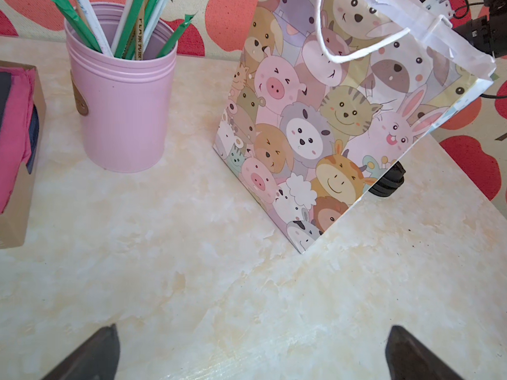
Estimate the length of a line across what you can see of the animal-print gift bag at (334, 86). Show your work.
Real span ≈ 20.7 cm
Endpoints: (259, 1), (399, 158)
Apparent span = √((399 − 259)² + (158 − 1)²) = 210 px
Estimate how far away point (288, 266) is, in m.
0.371
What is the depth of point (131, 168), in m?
0.368
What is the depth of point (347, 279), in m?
0.391
